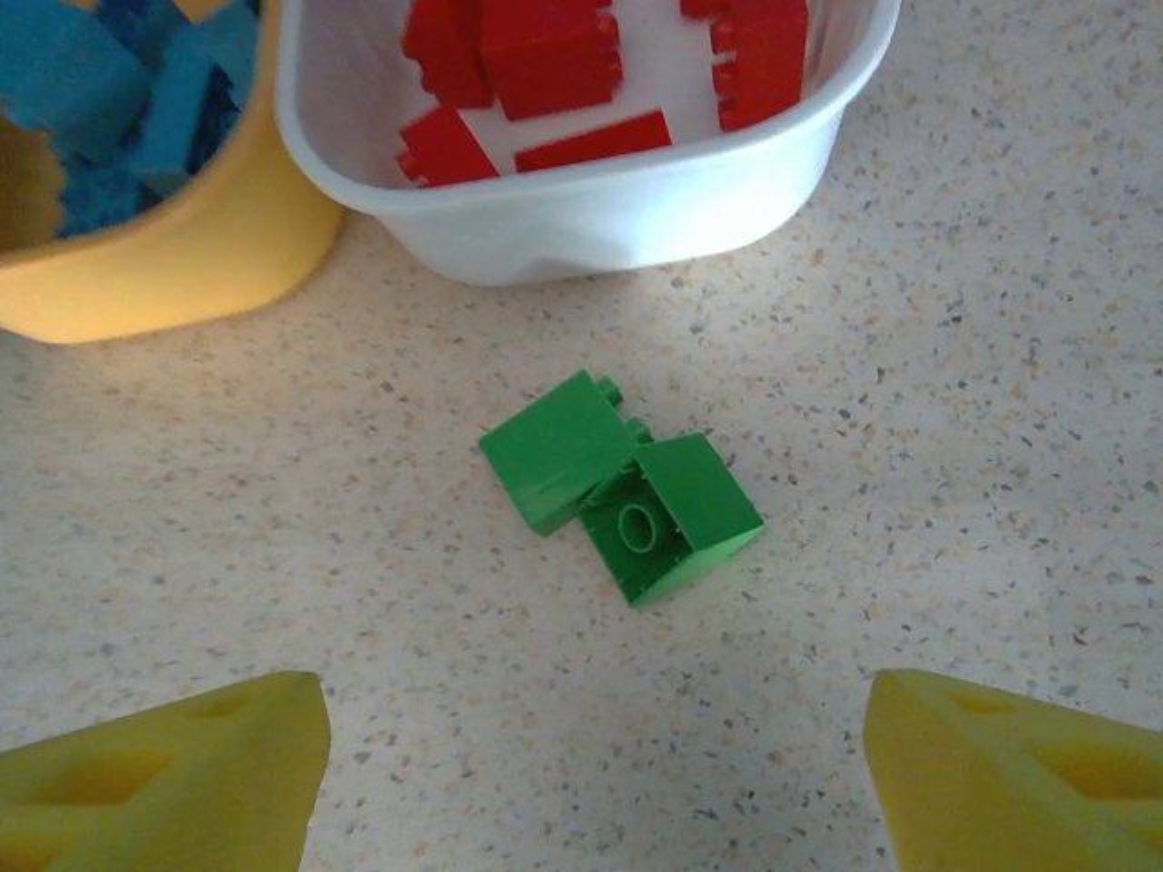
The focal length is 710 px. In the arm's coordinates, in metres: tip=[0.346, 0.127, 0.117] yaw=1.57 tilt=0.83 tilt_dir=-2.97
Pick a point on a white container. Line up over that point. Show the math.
White container: at (547, 227)
Spot straight below the gripper: (668, 704)
Offset right in the image ~ -0.021 m
Offset up in the image ~ 0.119 m
Image right, in the arm's axes = (cos(yaw), sin(yaw)) = (cos(1.57), sin(1.57)) = (0.001, 1.000)
Image up, in the arm's axes = (-sin(yaw), cos(yaw)) = (-1.000, 0.001)
Move = offset right * image right + offset up * image up = -0.021 * (0.001, 1.000) + 0.119 * (-1.000, 0.001) = (-0.119, -0.021) m
Goal = tip + move = (0.346, 0.127) + (-0.119, -0.021) = (0.227, 0.106) m
Length of the move = sqrt((-0.119)**2 + (-0.021)**2) = 0.121 m
Lined up before the move (within 0.02 m)? 0.121 >= 0.02, so no
